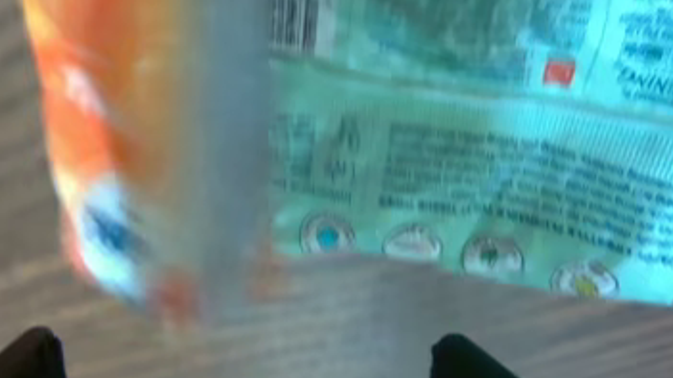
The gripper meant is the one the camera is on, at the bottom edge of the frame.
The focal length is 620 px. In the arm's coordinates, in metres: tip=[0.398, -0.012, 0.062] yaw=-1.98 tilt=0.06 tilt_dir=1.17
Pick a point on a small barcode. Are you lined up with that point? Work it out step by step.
Small barcode: at (296, 2)
Spot straight below the gripper: (275, 212)
Error right in the image ≈ 0.003 m
Error up in the image ≈ 0.045 m
Image right, in the arm's axes = (cos(yaw), sin(yaw)) = (cos(-1.98), sin(-1.98)) = (-0.398, -0.917)
Image up, in the arm's axes = (-sin(yaw), cos(yaw)) = (0.917, -0.398)
Move = error right · image right + error up · image up = 0.003 · (-0.398, -0.917) + 0.045 · (0.917, -0.398) = (0.040, -0.021) m
Goal = tip + move = (0.398, -0.012) + (0.040, -0.021) = (0.438, -0.033) m
Length of the move = √(0.040² + (-0.021)²) = 0.045 m
Lined up (within 0.02 m)? 0.045 ≥ 0.02, so no
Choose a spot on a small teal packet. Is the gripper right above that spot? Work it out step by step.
Small teal packet: at (533, 96)
Spot straight below the gripper: (275, 212)
Error right in the image ≈ 0.048 m
Error up in the image ≈ 0.030 m
Image right, in the arm's axes = (cos(yaw), sin(yaw)) = (cos(-1.98), sin(-1.98)) = (-0.398, -0.917)
Image up, in the arm's axes = (-sin(yaw), cos(yaw)) = (0.917, -0.398)
Move = error right · image right + error up · image up = 0.048 · (-0.398, -0.917) + 0.030 · (0.917, -0.398) = (0.008, -0.056) m
Goal = tip + move = (0.398, -0.012) + (0.008, -0.056) = (0.406, -0.068) m
Length of the move = √(0.008² + (-0.056)²) = 0.057 m
Lined up (within 0.02 m)? 0.057 ≥ 0.02, so no
